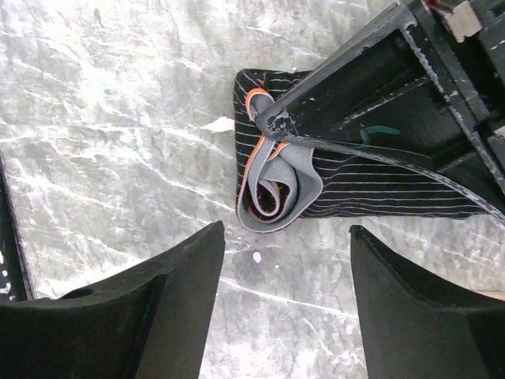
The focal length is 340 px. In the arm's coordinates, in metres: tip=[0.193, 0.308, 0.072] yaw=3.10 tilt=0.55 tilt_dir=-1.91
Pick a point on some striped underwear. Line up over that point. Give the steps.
Striped underwear: pixel (302, 181)
Going straight down, the gripper lands at: (277, 205)
Offset right in the picture ≈ 0.015 m
Offset up in the picture ≈ 0.011 m
Picture right, in the arm's axes = (cos(yaw), sin(yaw)) = (cos(3.10), sin(3.10)) = (-0.999, 0.042)
Picture up, in the arm's axes = (-sin(yaw), cos(yaw)) = (-0.042, -0.999)
Move = offset right × picture right + offset up × picture up = 0.015 × (-0.999, 0.042) + 0.011 × (-0.042, -0.999) = (-0.015, -0.010) m
Target = tip + move = (0.193, 0.308) + (-0.015, -0.010) = (0.178, 0.298) m
Length of the move = √((-0.015)² + (-0.010)²) = 0.018 m
Already lined up (within 0.02 m)? 0.018 < 0.02, so yes
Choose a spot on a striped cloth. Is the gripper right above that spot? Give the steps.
Striped cloth: pixel (372, 189)
Going straight down, the gripper lands at: (277, 205)
Offset right in the picture ≈ 0.057 m
Offset up in the picture ≈ 0.001 m
Picture right, in the arm's axes = (cos(yaw), sin(yaw)) = (cos(3.10), sin(3.10)) = (-0.999, 0.042)
Picture up, in the arm's axes = (-sin(yaw), cos(yaw)) = (-0.042, -0.999)
Move = offset right × picture right + offset up × picture up = 0.057 × (-0.999, 0.042) + 0.001 × (-0.042, -0.999) = (-0.057, 0.001) m
Target = tip + move = (0.193, 0.308) + (-0.057, 0.001) = (0.136, 0.309) m
Length of the move = √((-0.057)² + 0.001²) = 0.057 m
Lined up (within 0.02 m)? 0.057 ≥ 0.02, so no
